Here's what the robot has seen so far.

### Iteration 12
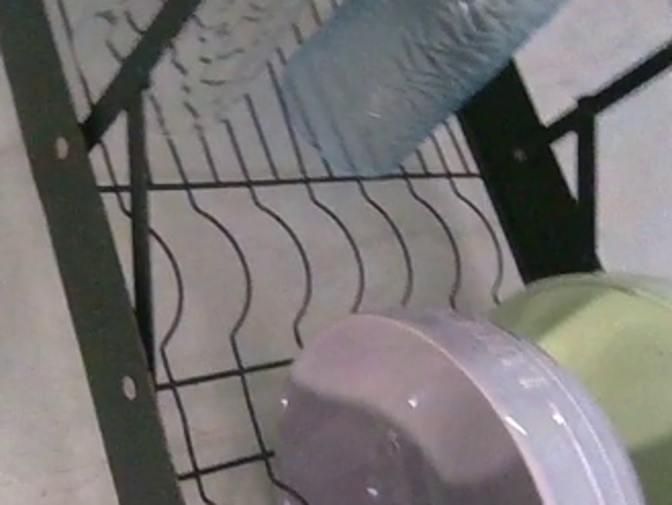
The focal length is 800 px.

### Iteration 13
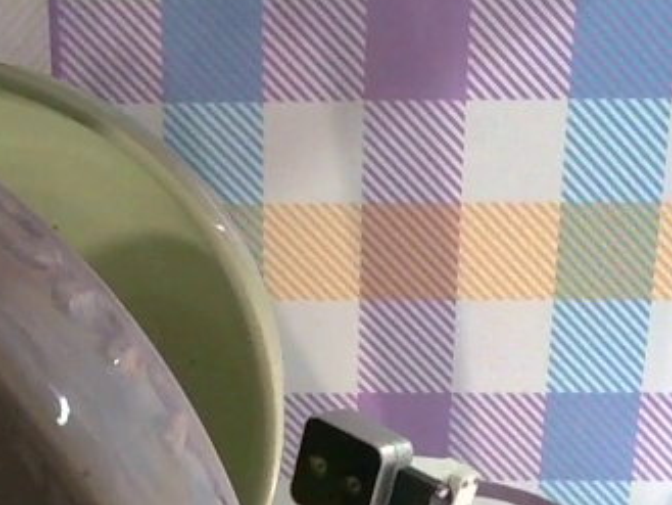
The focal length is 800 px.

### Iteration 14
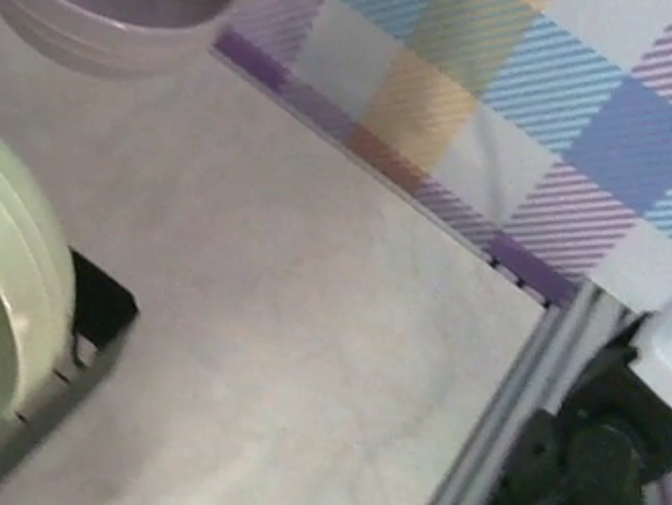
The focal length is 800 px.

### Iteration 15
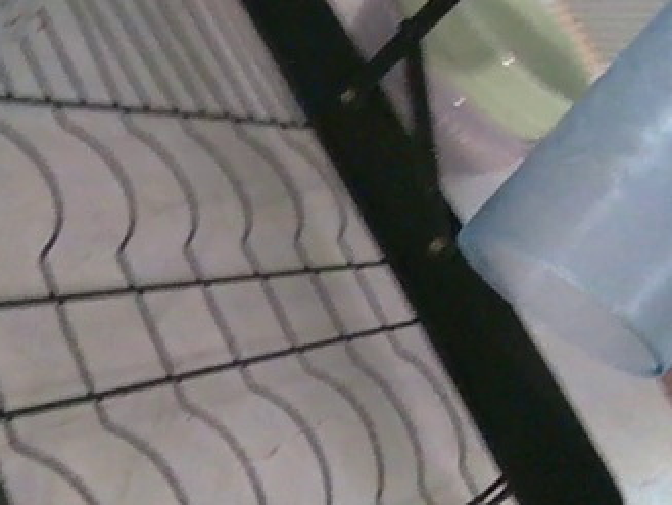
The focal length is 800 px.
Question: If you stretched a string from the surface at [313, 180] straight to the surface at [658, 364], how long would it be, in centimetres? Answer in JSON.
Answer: {"estimate_cm": 23.8}

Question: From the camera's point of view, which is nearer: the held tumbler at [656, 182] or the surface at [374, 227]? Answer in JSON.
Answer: {"estimate": "held tumbler at [656, 182]"}

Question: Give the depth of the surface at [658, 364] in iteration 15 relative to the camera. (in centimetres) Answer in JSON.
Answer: {"estimate_cm": 26.2}

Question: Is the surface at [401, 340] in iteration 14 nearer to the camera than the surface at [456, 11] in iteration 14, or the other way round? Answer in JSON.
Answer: {"estimate": "surface at [401, 340] in iteration 14"}

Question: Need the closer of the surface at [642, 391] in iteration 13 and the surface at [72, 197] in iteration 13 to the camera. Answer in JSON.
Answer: {"estimate": "surface at [72, 197] in iteration 13"}

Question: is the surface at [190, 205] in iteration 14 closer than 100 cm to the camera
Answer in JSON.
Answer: {"estimate": true}

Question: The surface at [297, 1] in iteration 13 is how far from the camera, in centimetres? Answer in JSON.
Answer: {"estimate_cm": 71.2}

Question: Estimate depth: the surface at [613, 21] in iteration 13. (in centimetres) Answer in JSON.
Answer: {"estimate_cm": 73.3}

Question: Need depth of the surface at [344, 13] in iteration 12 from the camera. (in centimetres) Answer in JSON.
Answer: {"estimate_cm": 39.4}

